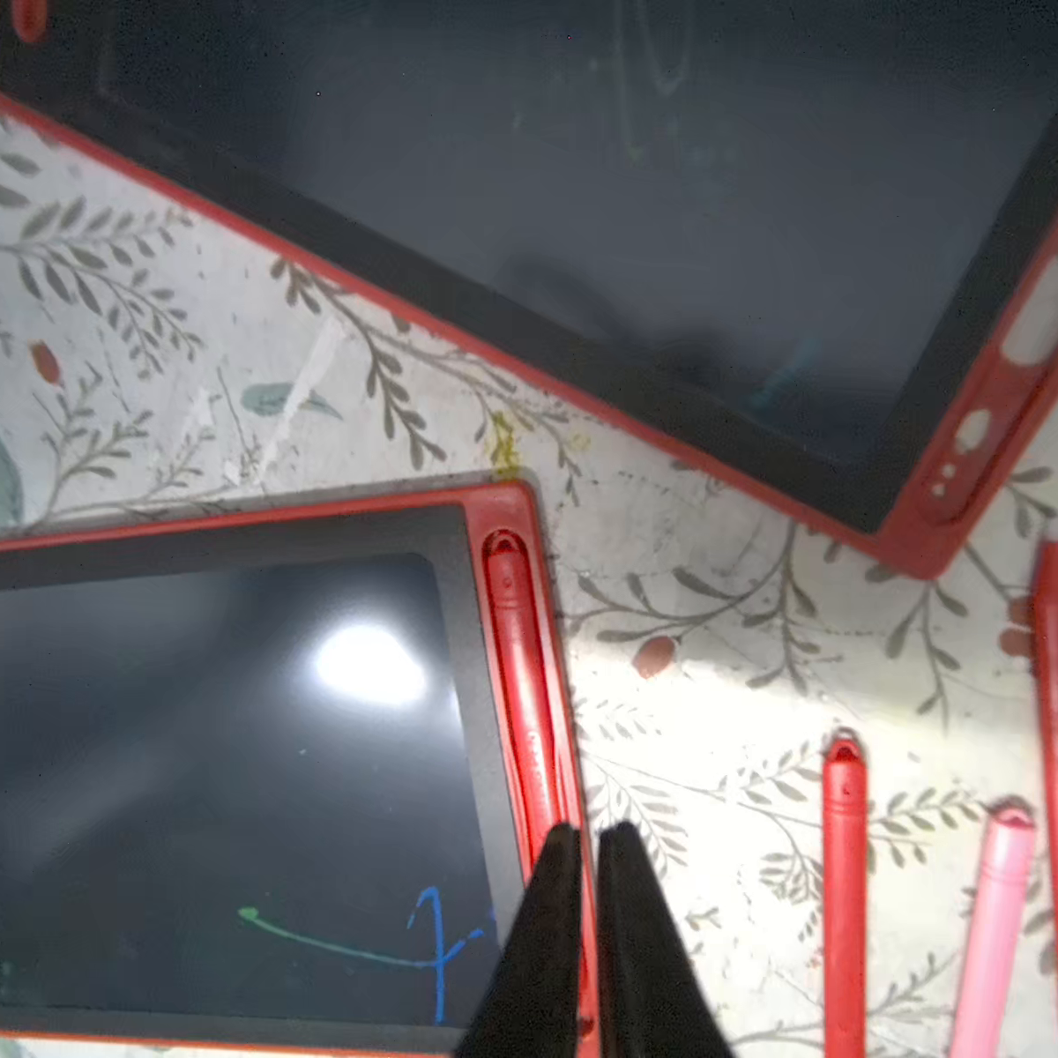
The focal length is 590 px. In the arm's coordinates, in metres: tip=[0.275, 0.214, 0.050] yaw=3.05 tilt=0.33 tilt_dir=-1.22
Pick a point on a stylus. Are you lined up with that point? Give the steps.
Stylus: at (520, 659)
Spot straight below the gripper: (630, 724)
Error right in the image ≈ -0.024 m
Error up in the image ≈ 0.015 m
Image right, in the arm's axes = (cos(yaw), sin(yaw)) = (cos(3.05), sin(3.05)) = (-0.996, 0.091)
Image up, in the arm's axes = (-sin(yaw), cos(yaw)) = (-0.091, -0.996)
Move = error right × image right + error up × image up = -0.024 × (-0.996, 0.091) + 0.015 × (-0.091, -0.996) = (0.023, -0.017) m
Goal = tip + move = (0.275, 0.214) + (0.023, -0.017) = (0.298, 0.197) m
Length of the move = √(0.023² + (-0.017)²) = 0.029 m
Lined up (within 0.02 m)? 0.029 ≥ 0.02, so no
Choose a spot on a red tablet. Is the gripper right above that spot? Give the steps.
Red tablet: at (145, 778)
Spot straight below the gripper: (630, 724)
Error right in the image ≈ -0.126 m
Error up in the image ≈ -0.024 m
Image right, in the arm's axes = (cos(yaw), sin(yaw)) = (cos(3.05), sin(3.05)) = (-0.996, 0.091)
Image up, in the arm's axes = (-sin(yaw), cos(yaw)) = (-0.091, -0.996)
Move = error right × image right + error up × image up = -0.126 × (-0.996, 0.091) + (-0.024) × (-0.091, -0.996) = (0.128, 0.012) m
Goal = tip + move = (0.275, 0.214) + (0.128, 0.012) = (0.403, 0.226) m
Length of the move = √(0.128² + 0.012²) = 0.129 m
Lined up (within 0.02 m)? 0.129 ≥ 0.02, so no
